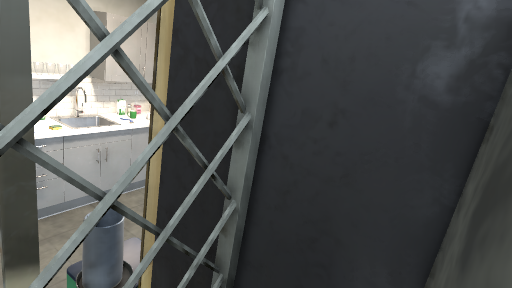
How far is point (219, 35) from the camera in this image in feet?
1.734

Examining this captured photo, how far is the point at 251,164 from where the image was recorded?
50.6cm

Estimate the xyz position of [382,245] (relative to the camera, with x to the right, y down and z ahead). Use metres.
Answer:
(0.184, 0.147, 0.423)

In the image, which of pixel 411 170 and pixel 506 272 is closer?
pixel 506 272

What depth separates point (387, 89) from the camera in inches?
15.36

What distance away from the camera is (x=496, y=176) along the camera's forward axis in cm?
22.7

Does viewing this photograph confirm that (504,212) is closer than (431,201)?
Yes

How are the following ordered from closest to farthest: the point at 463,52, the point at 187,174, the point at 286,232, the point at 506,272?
the point at 506,272, the point at 463,52, the point at 286,232, the point at 187,174

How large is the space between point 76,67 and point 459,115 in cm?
40.9

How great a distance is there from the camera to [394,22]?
375mm

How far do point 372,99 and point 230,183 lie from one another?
271 mm

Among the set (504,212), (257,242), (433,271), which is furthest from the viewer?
(257,242)

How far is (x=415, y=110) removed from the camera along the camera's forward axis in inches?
14.79

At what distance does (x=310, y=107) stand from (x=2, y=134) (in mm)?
365

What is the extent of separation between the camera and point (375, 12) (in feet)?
1.263

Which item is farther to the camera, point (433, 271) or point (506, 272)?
point (433, 271)

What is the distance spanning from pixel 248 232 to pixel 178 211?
0.644ft

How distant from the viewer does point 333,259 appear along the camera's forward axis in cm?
46.8

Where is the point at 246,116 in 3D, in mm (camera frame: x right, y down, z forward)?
(-15, -44, 471)

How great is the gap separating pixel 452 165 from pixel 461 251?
14.1 cm

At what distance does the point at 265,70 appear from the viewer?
456 millimetres

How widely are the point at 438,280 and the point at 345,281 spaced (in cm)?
17.2

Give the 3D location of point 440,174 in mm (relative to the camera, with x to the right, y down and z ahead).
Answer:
(235, 39, 371)
